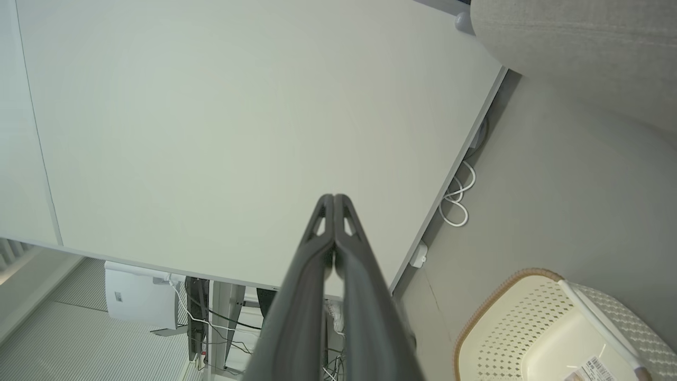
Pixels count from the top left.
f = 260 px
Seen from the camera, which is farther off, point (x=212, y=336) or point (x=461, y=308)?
Point (x=212, y=336).
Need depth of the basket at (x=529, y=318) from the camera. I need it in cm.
45.6 centimetres.
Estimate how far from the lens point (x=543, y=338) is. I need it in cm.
46.7 centimetres.
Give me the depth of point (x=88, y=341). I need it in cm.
160.4 centimetres.
